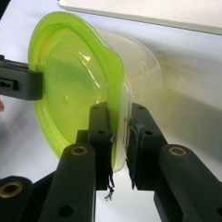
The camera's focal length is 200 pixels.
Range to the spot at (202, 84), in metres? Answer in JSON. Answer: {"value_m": 0.153}
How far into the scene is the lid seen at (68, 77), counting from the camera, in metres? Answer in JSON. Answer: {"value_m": 0.135}
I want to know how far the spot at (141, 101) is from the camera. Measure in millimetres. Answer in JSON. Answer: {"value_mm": 157}
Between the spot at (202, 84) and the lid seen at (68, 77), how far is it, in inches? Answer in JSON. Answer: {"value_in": 3.9}
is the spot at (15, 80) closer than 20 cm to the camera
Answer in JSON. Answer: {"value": true}
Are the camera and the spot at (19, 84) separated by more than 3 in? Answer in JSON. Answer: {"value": true}
